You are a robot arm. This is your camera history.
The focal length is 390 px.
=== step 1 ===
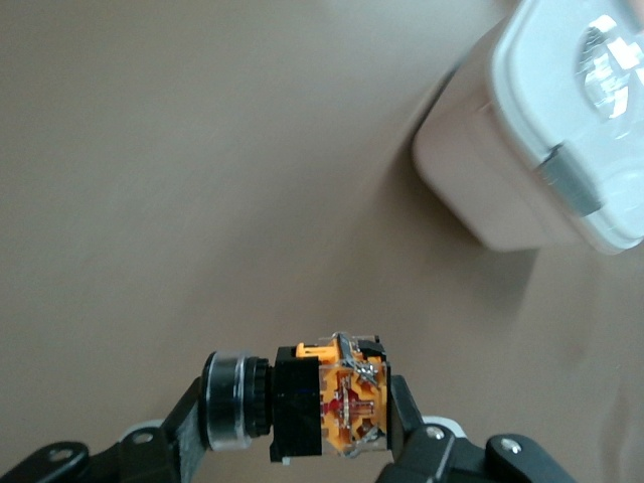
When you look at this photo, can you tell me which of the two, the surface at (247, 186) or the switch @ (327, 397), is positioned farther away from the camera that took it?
surface at (247, 186)
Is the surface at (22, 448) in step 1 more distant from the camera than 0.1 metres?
yes
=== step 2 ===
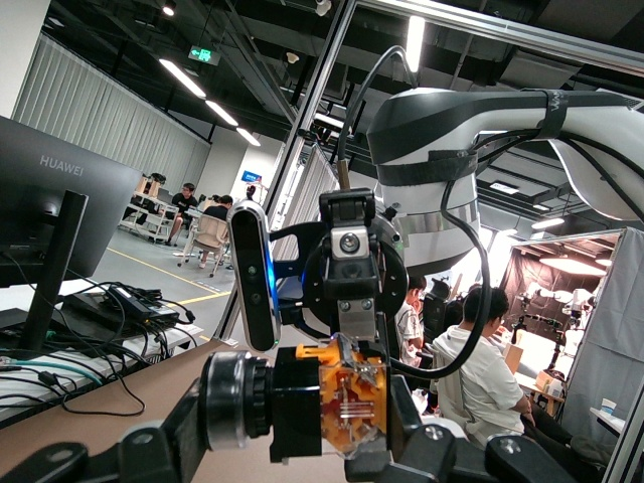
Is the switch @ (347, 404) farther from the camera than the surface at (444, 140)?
no
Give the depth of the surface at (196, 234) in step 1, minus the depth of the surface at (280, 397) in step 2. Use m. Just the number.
0.18
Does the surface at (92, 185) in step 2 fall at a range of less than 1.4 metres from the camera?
yes
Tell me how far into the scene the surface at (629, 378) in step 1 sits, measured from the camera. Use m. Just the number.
0.61
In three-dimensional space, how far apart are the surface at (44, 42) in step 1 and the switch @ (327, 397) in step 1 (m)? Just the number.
0.33
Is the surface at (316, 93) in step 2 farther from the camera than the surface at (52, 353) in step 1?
yes
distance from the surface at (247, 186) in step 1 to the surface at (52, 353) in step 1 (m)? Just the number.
0.19
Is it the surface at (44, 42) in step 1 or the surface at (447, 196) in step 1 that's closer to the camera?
surface at (44, 42) in step 1
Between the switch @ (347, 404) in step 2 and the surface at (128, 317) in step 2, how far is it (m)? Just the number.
1.03
